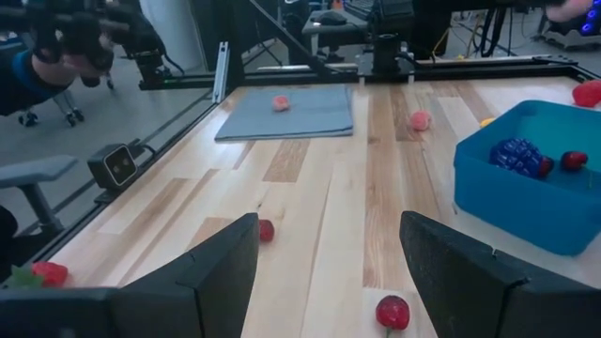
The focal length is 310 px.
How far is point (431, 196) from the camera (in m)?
0.34
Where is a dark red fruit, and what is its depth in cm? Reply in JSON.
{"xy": [266, 225], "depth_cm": 30.0}
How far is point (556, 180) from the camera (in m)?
0.34
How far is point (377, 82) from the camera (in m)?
0.69
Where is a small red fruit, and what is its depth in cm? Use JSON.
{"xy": [392, 308], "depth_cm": 21.5}
